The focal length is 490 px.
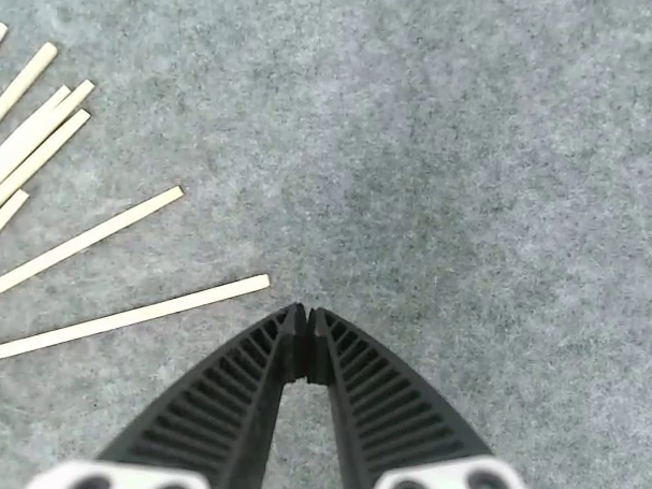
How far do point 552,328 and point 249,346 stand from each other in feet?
0.407

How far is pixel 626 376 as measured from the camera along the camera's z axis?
18.0cm

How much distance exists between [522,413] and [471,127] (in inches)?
4.38

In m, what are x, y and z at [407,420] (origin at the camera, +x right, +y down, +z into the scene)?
(0.015, 0.033, 0.091)

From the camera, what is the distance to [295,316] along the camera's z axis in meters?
0.130

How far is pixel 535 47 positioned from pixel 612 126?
4.4 cm

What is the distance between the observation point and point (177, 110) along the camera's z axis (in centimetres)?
20.5

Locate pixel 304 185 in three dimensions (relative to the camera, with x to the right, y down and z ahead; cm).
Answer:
(-0.9, -2.4, 19.8)

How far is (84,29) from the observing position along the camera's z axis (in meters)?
0.212

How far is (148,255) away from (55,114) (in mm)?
73

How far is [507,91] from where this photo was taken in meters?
0.197

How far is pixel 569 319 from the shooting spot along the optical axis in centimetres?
18.5

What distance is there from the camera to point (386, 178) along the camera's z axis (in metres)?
0.196

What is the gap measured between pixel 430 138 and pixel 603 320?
0.095 m

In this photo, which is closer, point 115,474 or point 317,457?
point 115,474

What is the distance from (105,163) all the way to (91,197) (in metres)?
0.015

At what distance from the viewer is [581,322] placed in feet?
0.604

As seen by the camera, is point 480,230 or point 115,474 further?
point 480,230

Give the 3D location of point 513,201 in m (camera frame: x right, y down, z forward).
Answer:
(0.074, -0.017, 0.192)

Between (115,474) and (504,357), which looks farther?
(504,357)

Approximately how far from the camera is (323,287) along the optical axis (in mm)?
192
